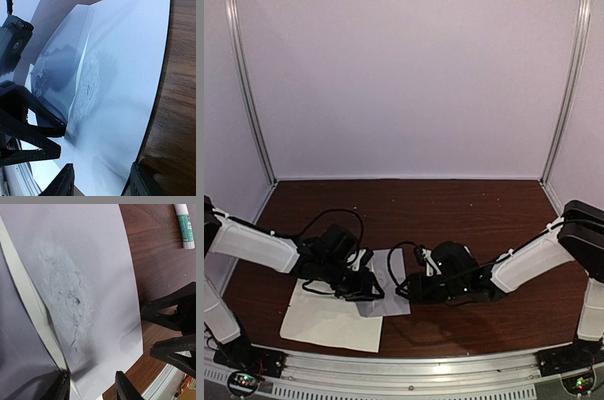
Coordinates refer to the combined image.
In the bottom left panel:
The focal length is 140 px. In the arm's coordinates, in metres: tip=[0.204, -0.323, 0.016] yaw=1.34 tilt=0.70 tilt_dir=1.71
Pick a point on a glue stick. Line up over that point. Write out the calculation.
Glue stick: pixel (183, 224)
Going straight down, the gripper lands at: (85, 371)
Gap right in the image: about 0.199 m
Gap up in the image: about 0.178 m
Image right, in the arm's axes = (cos(yaw), sin(yaw)) = (cos(1.34), sin(1.34)) = (0.229, 0.973)
Image up, in the arm's axes = (-sin(yaw), cos(yaw)) = (-0.973, 0.229)
Move = gap right * image right + gap up * image up = 0.199 * (0.229, 0.973) + 0.178 * (-0.973, 0.229) = (-0.128, 0.234) m
Goal = tip + move = (0.204, -0.323) + (-0.128, 0.234) = (0.076, -0.089) m
Length of the move = sqrt((-0.128)^2 + 0.234^2) = 0.267 m
Lined up already (within 0.02 m)? 0.267 >= 0.02, so no
